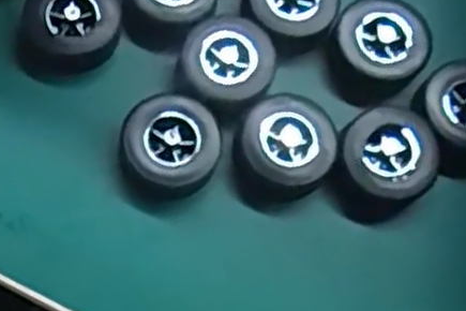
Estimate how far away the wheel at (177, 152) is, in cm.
31.2
